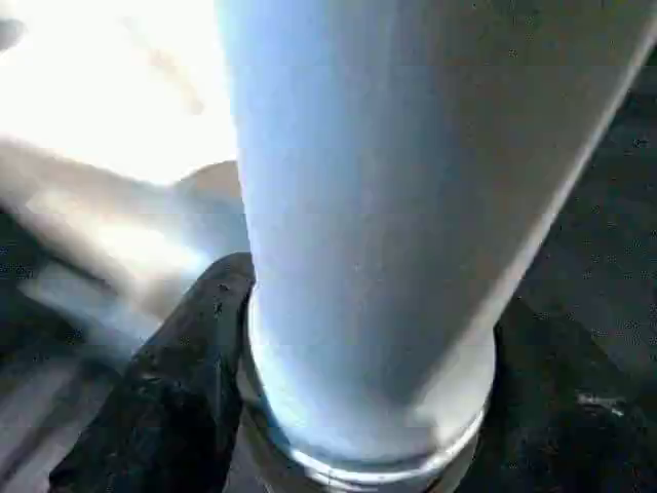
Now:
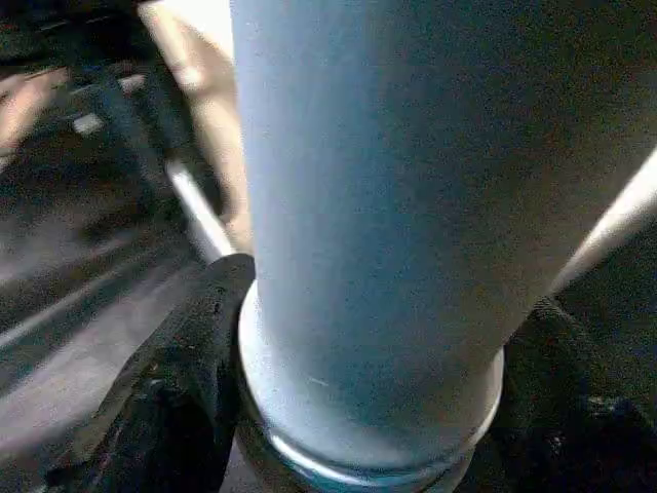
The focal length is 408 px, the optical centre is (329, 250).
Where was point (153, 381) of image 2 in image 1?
on the gripper
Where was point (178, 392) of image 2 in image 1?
on the gripper
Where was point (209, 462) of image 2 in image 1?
on the gripper
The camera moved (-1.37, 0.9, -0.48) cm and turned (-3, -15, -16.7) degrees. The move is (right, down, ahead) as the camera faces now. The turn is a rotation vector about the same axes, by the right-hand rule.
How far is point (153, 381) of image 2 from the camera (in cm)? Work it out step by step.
In image 1: it moves with the camera, so can't triangulate
Depth by eye ~ 6.4 cm
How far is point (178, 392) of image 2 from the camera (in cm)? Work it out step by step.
In image 1: it moves with the camera, so can't triangulate
Depth by eye ~ 6.4 cm
